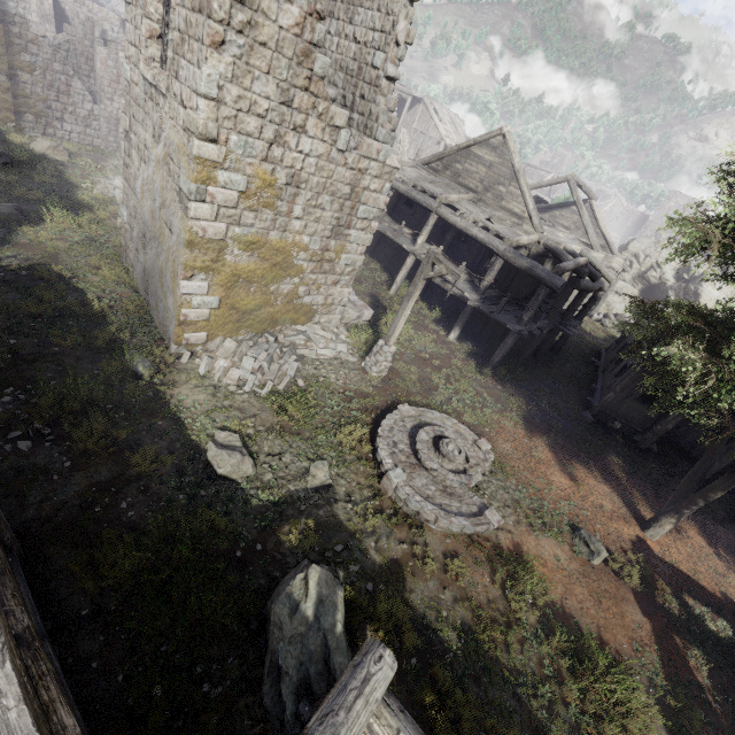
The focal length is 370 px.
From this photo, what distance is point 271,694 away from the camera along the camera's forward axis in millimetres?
5336

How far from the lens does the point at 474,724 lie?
5949 mm

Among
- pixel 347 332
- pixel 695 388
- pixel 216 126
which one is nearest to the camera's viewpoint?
pixel 216 126

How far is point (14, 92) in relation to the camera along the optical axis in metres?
19.7

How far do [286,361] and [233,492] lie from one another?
5027mm

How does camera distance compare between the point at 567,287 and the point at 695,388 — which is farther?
the point at 567,287

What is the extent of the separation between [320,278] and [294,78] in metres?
5.51

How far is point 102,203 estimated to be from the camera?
1691 centimetres

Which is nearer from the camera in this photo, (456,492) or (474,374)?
(456,492)

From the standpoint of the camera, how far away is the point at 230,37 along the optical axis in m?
7.03

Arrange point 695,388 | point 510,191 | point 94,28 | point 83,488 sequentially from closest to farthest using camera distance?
1. point 83,488
2. point 695,388
3. point 510,191
4. point 94,28

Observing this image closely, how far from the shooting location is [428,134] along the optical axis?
136ft

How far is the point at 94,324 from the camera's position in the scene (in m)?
10.8

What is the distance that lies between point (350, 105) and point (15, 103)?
21071 mm

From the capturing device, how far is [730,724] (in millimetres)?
7562

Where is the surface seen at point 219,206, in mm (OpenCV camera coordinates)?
(-3598, -3934, 8961)

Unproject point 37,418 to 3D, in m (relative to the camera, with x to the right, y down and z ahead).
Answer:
(-6.95, 1.08, 7.73)

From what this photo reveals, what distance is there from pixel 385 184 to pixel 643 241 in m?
34.5

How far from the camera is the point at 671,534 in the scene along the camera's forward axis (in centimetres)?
1181

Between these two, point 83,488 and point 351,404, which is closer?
point 83,488

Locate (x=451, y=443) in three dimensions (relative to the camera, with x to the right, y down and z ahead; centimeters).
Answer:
(240, 217, 1044)

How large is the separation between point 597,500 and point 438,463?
6177 millimetres

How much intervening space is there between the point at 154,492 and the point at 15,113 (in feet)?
84.4
